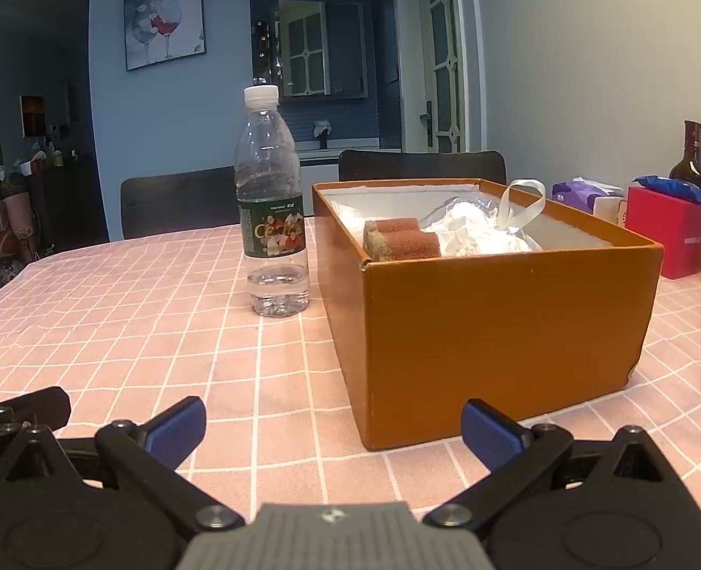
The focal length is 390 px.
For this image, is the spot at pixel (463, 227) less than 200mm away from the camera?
No
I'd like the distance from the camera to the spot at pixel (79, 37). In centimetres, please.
Approximately 281.9cm.
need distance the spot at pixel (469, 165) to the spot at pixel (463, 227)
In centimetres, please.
Estimated: 69.6cm.
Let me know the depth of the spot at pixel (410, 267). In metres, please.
0.179m, roughly.
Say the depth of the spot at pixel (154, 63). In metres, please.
Roughly 1.711m.
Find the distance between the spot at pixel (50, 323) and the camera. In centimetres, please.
Maybe 40.2cm.
